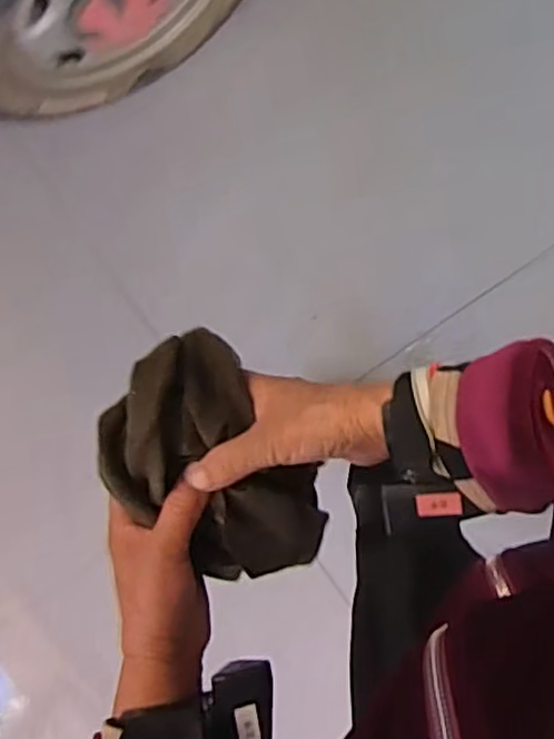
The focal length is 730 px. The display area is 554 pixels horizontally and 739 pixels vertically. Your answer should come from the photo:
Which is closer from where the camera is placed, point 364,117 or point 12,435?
point 364,117

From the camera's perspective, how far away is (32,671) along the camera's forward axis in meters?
1.640

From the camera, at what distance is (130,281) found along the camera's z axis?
4.166ft

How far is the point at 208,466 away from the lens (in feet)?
1.410

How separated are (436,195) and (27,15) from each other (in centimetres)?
66.6

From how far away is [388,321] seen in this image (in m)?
1.209

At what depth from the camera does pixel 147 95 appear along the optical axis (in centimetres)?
119.3

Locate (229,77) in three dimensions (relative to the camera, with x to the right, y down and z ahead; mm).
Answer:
(-72, -475, 1186)

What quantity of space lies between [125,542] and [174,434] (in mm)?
82

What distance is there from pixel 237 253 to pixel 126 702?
0.924 meters

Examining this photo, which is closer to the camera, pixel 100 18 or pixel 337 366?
pixel 100 18

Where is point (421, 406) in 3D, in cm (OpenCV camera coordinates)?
(7.5, 1.9, 36.7)

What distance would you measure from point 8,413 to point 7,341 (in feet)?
0.495

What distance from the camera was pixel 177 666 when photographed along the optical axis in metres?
0.430

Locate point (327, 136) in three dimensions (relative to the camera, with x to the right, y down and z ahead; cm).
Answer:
(8.9, -39.2, 121.2)

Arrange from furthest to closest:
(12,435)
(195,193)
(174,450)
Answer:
(12,435) > (195,193) > (174,450)

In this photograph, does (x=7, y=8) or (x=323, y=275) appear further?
(x=323, y=275)

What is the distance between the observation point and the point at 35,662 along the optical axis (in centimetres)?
165.0

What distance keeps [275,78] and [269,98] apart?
33mm

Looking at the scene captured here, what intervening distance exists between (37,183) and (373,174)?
1.833 feet

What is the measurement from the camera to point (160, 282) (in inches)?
50.27

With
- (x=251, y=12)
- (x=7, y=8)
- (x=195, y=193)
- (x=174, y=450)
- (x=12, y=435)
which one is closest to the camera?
(x=174, y=450)

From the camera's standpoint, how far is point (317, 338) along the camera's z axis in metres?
1.210
